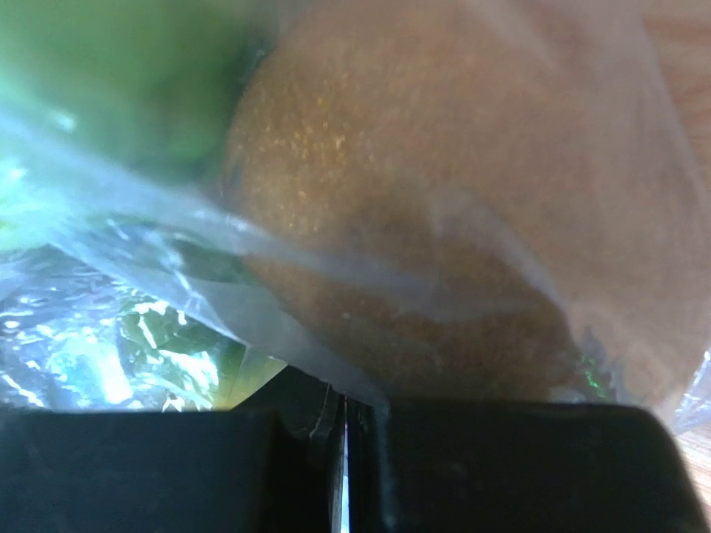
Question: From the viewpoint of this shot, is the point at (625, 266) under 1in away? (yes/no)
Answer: No

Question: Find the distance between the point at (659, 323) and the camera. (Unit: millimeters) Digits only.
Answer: 86

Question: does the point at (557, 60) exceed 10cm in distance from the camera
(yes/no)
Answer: No

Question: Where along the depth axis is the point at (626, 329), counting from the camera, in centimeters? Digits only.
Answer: 8.7

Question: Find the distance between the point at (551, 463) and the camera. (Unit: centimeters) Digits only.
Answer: 3.2

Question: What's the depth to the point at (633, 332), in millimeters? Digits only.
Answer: 88

